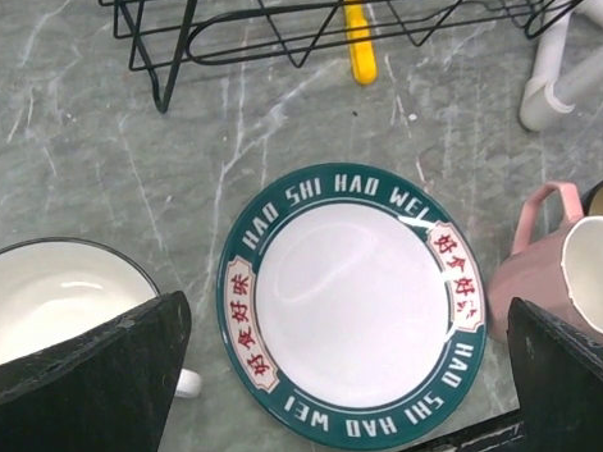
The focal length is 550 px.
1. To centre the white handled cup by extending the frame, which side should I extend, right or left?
left
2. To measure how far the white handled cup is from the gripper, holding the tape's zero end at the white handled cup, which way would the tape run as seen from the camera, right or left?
right
